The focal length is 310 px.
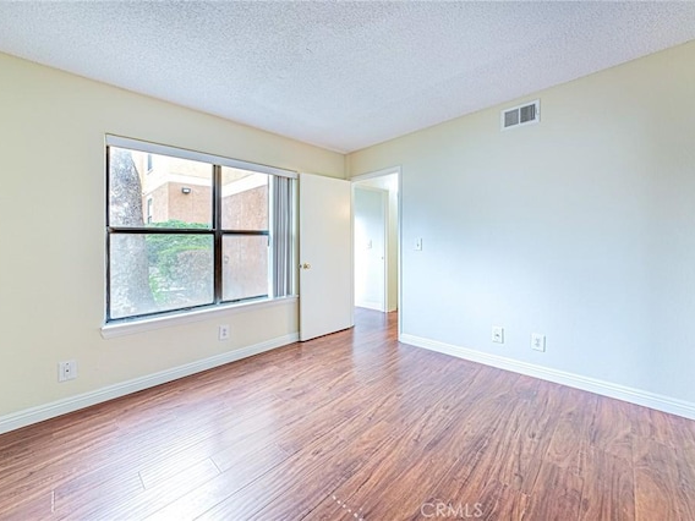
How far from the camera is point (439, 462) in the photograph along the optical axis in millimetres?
1641

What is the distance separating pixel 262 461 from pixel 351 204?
314 centimetres

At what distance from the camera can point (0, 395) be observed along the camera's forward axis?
6.22 feet

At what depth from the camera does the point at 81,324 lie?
220 cm

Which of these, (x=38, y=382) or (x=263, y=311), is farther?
(x=263, y=311)

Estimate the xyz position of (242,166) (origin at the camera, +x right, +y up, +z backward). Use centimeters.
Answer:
(-105, 94, -311)

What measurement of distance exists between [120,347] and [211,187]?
1543 millimetres

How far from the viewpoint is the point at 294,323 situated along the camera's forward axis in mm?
3631

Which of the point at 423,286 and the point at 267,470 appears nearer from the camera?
the point at 267,470

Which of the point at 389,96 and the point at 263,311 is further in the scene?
the point at 263,311

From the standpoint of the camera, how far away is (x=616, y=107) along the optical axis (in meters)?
2.25

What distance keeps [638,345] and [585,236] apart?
2.71ft

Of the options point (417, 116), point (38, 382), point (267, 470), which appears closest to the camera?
point (267, 470)

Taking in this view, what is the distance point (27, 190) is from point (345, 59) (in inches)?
87.3

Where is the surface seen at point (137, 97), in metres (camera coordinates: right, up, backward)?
(-1.65, 1.28, -2.43)

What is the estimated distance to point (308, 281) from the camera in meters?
3.69

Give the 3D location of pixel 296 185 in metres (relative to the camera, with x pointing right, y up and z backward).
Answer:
(-0.59, 0.87, -3.62)

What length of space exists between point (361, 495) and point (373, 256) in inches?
167

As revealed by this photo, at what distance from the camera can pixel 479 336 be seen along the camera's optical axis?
3.01 metres

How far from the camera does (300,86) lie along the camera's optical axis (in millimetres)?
2402

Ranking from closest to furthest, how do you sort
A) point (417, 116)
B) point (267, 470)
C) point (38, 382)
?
point (267, 470)
point (38, 382)
point (417, 116)

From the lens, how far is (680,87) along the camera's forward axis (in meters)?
2.02

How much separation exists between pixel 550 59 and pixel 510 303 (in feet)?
6.13
